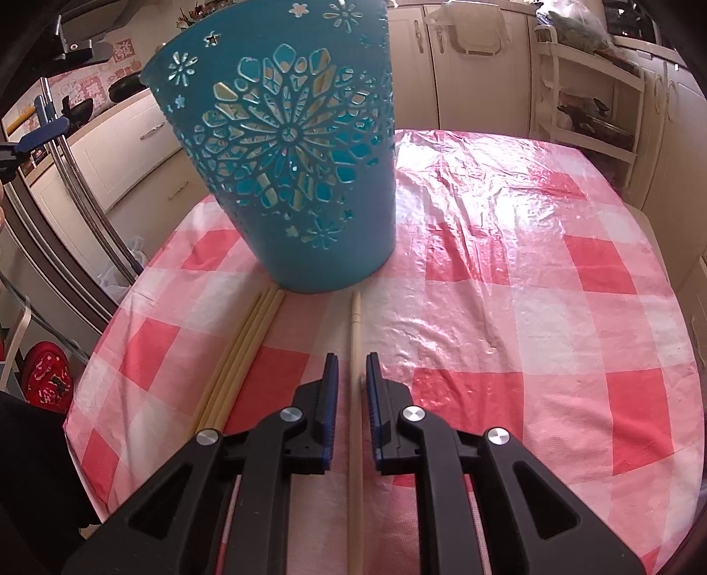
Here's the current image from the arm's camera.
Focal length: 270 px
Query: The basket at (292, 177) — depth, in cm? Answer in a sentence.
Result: The camera is separated from the basket at (292, 177) by 10.6 centimetres.
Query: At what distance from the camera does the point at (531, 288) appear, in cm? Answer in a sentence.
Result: Seen from the camera, the point at (531, 288) lies at a depth of 13.8 centimetres.
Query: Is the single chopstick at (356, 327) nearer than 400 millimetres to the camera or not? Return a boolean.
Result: true
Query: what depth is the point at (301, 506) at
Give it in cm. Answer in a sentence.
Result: Measured from the camera, the point at (301, 506) is 9.1 centimetres away.
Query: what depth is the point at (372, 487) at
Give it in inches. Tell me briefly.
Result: The point at (372, 487) is at a depth of 3.7 inches.
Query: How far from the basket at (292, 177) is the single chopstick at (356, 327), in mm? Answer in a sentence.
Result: Taking depth into account, the single chopstick at (356, 327) and the basket at (292, 177) are 82 millimetres apart.
